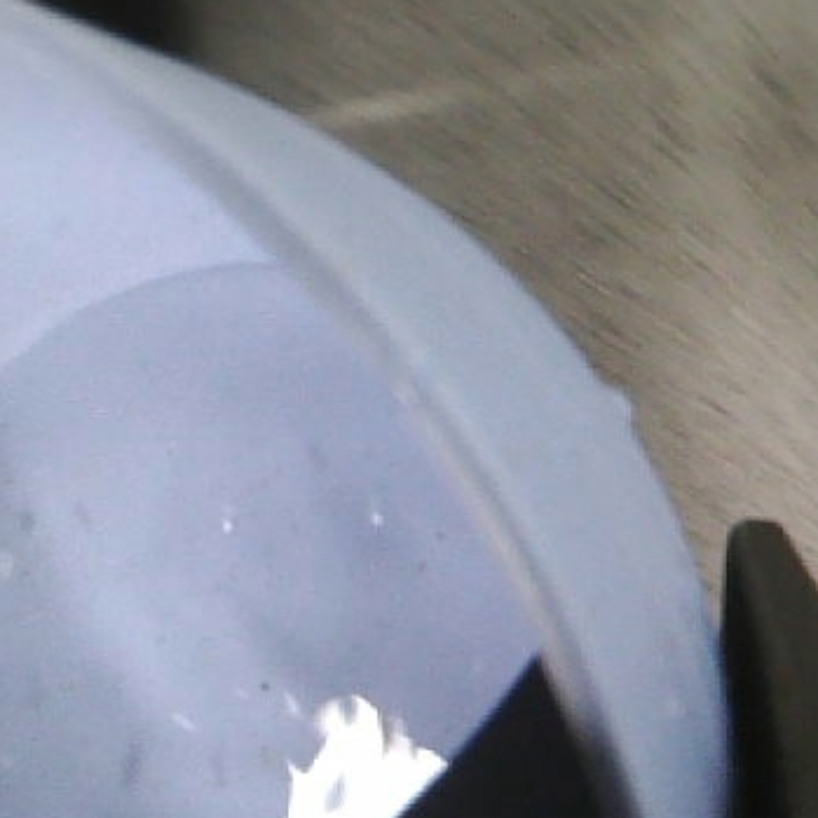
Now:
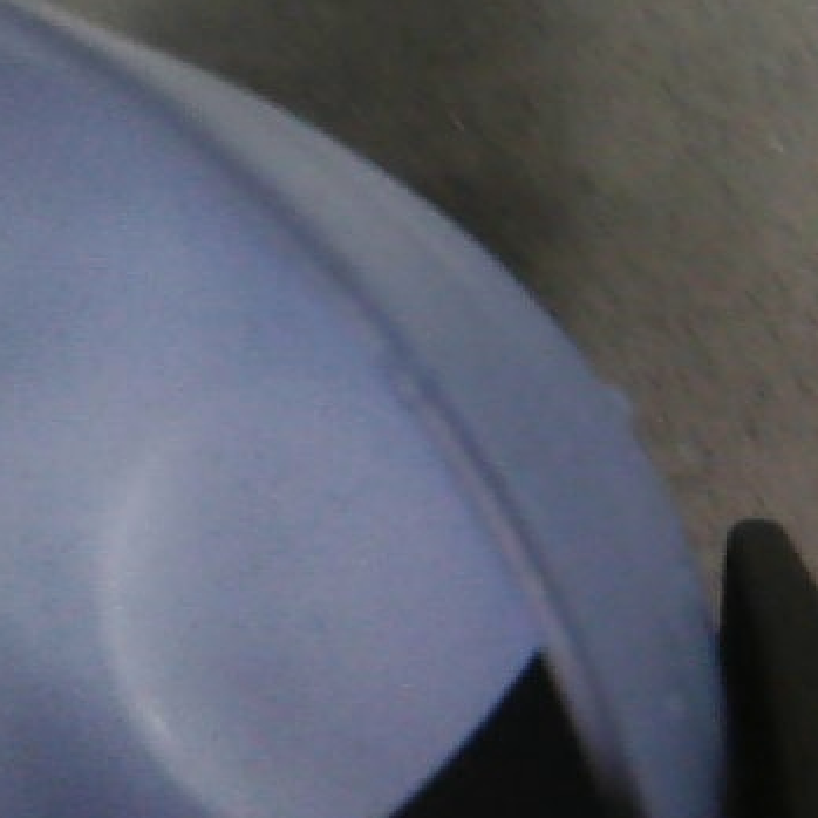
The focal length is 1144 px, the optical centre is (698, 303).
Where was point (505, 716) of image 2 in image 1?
on the gripper
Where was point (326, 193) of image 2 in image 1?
moved
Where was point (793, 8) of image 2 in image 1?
out of view
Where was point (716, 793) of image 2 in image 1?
on the gripper
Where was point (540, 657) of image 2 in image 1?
on the gripper
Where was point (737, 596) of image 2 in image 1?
on the gripper
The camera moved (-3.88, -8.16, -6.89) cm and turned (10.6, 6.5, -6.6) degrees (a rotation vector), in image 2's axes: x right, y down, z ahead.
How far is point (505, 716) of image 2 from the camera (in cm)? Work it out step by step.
Match in image 1: it moves with the camera, so can't triangulate
Depth by eye ≈ 8.1 cm
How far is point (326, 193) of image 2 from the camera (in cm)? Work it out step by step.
Match in image 1: it moved, so can't triangulate
Depth by eye ≈ 9.2 cm
